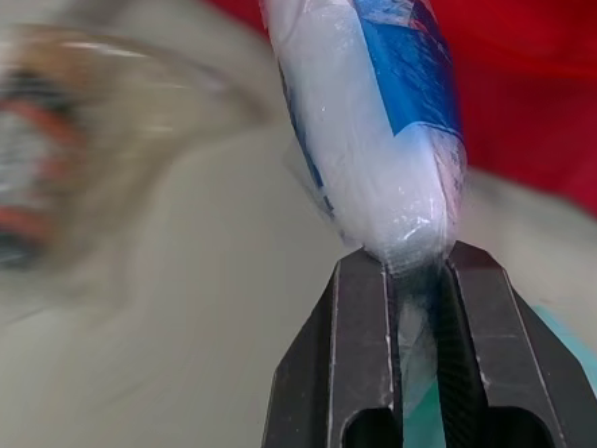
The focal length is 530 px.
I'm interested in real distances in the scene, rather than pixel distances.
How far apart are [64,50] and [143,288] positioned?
0.068m

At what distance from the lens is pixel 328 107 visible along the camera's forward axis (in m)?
0.097

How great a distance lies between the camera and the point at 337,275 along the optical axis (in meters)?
0.080

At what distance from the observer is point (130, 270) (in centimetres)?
13.4

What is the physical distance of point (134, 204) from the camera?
0.140m

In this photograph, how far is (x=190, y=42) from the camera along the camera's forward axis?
157 millimetres

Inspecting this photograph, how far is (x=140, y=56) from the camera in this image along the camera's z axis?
0.154 meters

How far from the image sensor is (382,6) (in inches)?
4.03

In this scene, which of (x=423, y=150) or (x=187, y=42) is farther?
(x=187, y=42)

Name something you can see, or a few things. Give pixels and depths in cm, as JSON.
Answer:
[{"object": "white-and-blue roll", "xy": [364, 96], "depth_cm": 9.3}]

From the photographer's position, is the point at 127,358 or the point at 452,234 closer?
the point at 452,234

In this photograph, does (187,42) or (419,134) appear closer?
(419,134)

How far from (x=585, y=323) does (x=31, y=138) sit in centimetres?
14.1

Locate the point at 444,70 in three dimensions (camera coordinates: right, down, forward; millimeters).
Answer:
(29, -30, 102)

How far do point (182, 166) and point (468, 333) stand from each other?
9.8 cm

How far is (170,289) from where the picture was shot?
130mm

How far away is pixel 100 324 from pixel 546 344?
0.103 meters

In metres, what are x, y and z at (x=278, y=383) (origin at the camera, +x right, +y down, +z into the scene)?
(-0.002, 0.020, 0.065)
